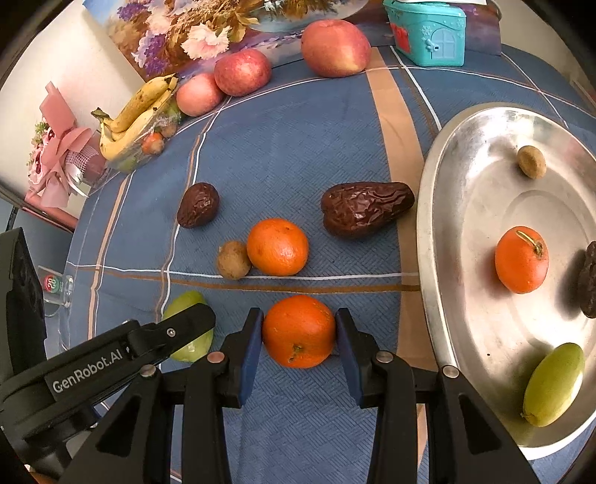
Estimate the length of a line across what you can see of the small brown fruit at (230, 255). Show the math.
Real span ≈ 2.6 cm
Edge pixels: (227, 241), (237, 279)
Apparent span = √((237 - 227)² + (279 - 241)²) = 39 px
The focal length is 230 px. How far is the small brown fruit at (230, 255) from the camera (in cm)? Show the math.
Distance from the camera = focal length · real span / apparent span = 230 · 2.6 / 39 = 15.3 cm
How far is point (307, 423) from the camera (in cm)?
11.1
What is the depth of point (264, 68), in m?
0.21
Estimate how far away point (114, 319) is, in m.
0.21
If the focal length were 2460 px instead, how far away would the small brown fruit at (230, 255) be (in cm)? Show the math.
Distance from the camera = focal length · real span / apparent span = 2460 · 2.6 / 39 = 164.0 cm
